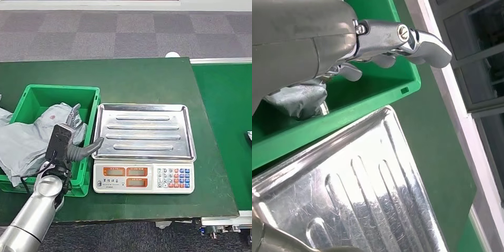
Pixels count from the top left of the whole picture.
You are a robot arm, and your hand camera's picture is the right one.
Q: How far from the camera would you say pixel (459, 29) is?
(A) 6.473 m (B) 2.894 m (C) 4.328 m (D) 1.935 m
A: (B) 2.894 m
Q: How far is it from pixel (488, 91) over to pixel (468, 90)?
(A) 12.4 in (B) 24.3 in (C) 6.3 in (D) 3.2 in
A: (A) 12.4 in
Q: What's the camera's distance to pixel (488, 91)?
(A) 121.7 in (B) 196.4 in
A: (A) 121.7 in
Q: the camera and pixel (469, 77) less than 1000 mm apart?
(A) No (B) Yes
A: (A) No
